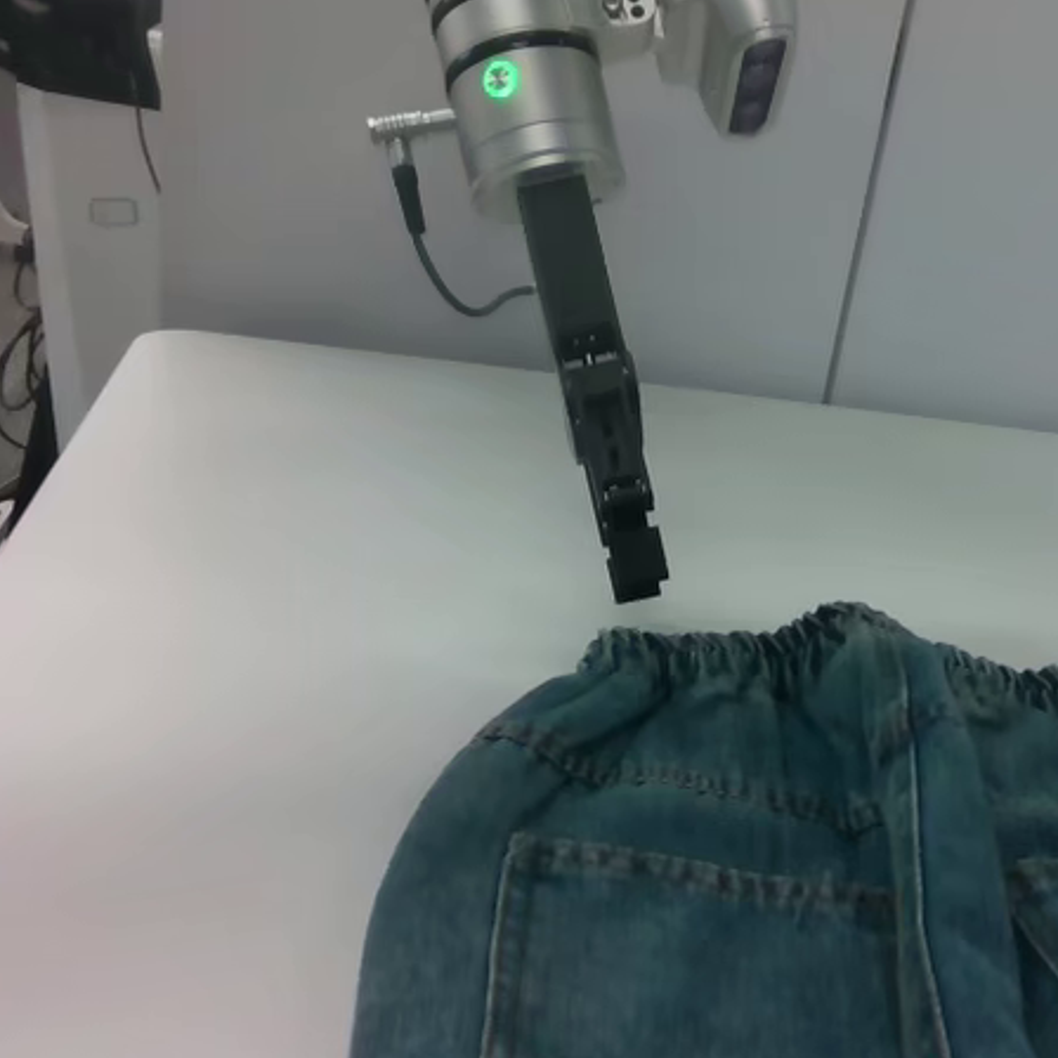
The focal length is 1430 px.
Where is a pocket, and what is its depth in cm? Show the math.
Pixel: (650, 971)
Edge pixels: (492, 962), (893, 962)
Apparent size = 893 - 492 = 401 px
Actual size: about 10.7 cm
Distance from the camera = focal length * actual size / apparent size = 1430 * 10.7 / 401 = 38.2 cm
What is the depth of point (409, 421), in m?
0.728
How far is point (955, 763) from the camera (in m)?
0.427
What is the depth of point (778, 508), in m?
0.704
